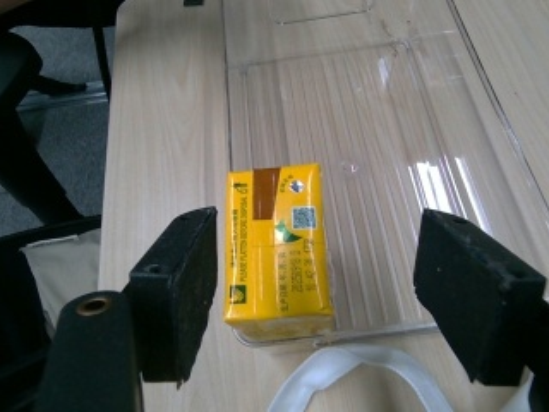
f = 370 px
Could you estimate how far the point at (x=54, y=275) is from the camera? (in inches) 14.5 in
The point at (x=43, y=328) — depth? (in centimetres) 34.7 cm
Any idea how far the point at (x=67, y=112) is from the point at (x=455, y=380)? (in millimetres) 1332 mm
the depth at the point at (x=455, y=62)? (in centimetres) 32.2 cm
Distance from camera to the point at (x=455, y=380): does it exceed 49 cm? No
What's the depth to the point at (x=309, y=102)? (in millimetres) 319 mm
